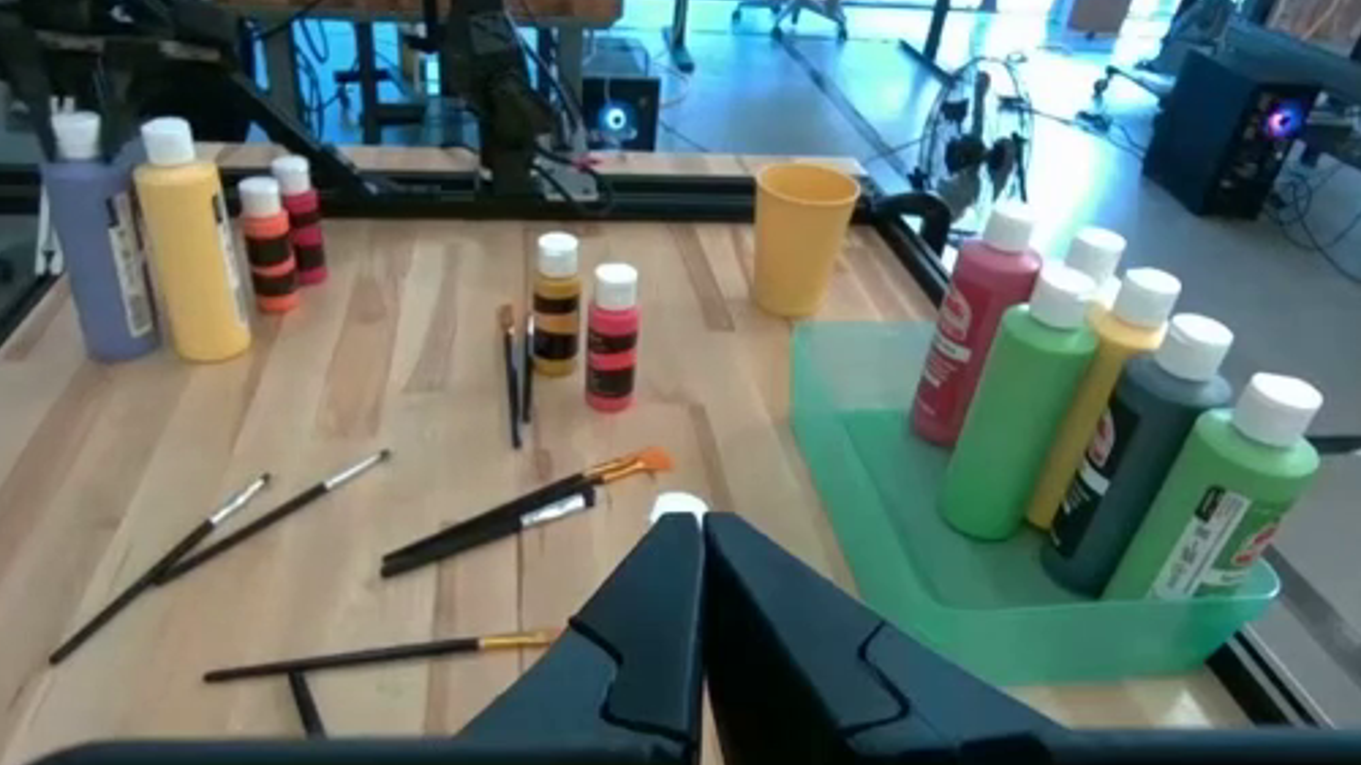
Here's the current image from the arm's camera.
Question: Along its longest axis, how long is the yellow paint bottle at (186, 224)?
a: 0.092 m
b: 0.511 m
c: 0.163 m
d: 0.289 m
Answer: c: 0.163 m

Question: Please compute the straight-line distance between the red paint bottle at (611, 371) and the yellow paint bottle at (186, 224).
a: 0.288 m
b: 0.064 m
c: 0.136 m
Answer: a: 0.288 m

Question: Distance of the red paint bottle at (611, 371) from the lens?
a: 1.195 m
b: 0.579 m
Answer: b: 0.579 m

